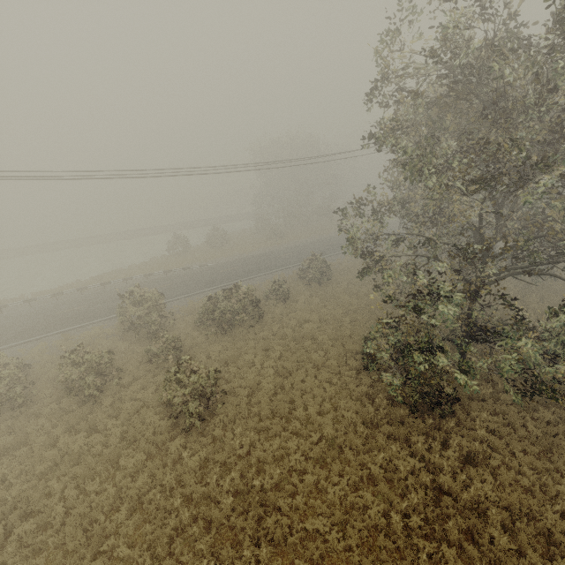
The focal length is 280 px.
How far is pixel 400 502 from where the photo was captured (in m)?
9.03

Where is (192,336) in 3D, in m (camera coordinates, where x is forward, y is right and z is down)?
(19.61, -6.22, 3.77)

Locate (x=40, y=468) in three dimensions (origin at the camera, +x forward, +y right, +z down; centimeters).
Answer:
(1117, -958, 735)

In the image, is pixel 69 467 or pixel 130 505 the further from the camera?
pixel 69 467

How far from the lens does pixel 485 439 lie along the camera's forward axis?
11.0 m

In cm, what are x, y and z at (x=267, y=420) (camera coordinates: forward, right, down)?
(1295, -67, 633)

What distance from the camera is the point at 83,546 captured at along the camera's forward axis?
899cm

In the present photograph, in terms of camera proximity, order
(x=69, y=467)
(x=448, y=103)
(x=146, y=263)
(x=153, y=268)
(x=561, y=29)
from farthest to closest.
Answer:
(x=146, y=263) → (x=153, y=268) → (x=69, y=467) → (x=448, y=103) → (x=561, y=29)

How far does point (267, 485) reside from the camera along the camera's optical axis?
32.2 feet

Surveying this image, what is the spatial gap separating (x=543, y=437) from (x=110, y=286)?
1364 inches

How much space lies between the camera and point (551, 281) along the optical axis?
23141mm

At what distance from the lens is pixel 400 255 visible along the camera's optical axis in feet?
44.3

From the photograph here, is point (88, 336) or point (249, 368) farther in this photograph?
point (88, 336)

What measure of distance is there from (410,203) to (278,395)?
11.5 m

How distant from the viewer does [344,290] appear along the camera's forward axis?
968 inches

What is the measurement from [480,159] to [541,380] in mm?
7102

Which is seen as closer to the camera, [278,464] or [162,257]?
[278,464]

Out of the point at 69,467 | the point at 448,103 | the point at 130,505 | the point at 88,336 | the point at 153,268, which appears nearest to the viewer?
the point at 448,103
